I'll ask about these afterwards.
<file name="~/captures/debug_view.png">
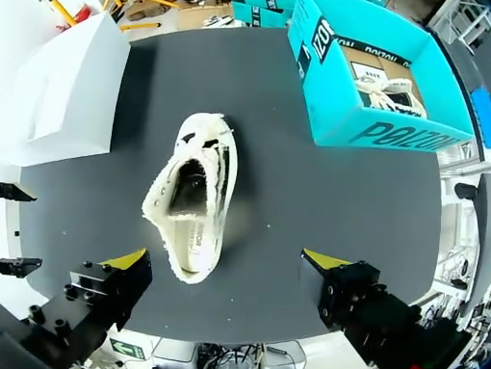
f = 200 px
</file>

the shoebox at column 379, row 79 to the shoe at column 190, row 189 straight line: 37 cm.
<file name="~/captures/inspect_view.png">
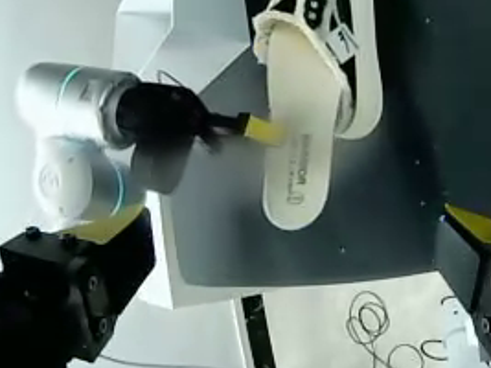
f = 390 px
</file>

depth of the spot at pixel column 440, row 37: 32 cm.
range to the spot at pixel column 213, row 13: 58 cm.
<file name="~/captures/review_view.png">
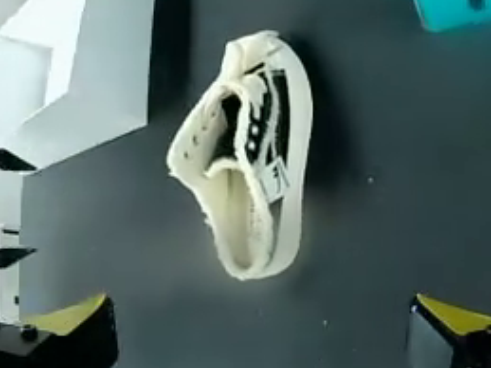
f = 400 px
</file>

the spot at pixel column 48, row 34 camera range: 73 cm.
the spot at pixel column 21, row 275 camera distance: 70 cm.
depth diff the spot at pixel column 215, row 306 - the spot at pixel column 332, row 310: 7 cm.
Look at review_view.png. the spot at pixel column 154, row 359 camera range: 48 cm.
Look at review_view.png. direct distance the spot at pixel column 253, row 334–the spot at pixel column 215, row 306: 6 cm.
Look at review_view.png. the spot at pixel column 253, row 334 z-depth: 41 cm.
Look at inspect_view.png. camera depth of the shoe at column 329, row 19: 37 cm.
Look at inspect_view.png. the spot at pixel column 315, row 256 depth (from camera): 49 cm.
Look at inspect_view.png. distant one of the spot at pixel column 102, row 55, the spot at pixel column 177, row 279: The spot at pixel column 102, row 55.
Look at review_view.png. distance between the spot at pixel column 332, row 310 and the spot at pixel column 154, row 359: 25 cm.
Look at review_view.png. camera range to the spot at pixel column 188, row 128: 39 cm.
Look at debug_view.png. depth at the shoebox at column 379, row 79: 27 cm.
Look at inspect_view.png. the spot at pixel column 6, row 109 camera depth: 145 cm.
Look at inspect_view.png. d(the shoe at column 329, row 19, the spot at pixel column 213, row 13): 28 cm.
